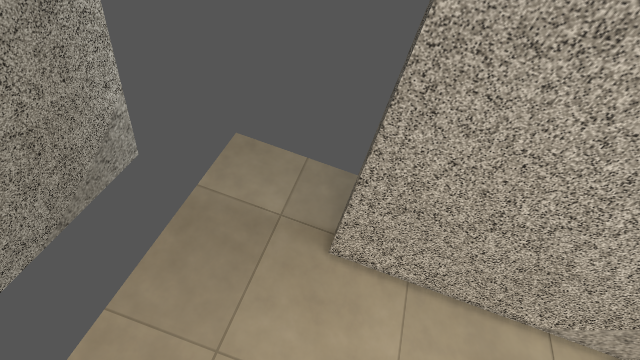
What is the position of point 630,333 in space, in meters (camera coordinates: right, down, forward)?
(1.139, 0.563, 1.302)

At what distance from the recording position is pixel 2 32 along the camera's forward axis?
88.1cm

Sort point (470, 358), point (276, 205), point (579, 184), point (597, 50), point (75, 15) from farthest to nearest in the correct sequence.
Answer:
point (276, 205), point (470, 358), point (75, 15), point (579, 184), point (597, 50)

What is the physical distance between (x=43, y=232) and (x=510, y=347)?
176.7cm

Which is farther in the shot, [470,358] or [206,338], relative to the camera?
[470,358]

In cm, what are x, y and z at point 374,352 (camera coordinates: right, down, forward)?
(19.3, 61.1, 125.7)

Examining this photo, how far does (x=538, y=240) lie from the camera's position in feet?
3.659

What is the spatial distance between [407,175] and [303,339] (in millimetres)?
674

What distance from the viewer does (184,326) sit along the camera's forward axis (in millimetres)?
1190

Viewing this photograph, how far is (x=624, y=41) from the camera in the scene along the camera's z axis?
27.39 inches

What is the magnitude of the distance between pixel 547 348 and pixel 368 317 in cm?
73.0

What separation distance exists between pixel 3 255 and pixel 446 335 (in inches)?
60.34

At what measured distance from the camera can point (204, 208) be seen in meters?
1.515

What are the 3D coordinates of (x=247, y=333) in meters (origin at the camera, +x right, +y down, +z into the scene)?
(-0.248, 0.525, 1.215)

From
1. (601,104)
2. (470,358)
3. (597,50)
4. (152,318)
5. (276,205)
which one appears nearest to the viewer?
(597,50)

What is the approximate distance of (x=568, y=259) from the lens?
44.69 inches

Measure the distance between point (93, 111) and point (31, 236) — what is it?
0.470 meters

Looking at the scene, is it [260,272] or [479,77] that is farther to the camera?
[260,272]

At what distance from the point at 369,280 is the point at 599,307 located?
2.651 feet

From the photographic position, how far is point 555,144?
0.881 m

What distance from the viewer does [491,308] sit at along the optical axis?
1438 millimetres

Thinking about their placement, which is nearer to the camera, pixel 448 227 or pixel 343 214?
pixel 448 227

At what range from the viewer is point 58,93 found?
3.615 ft
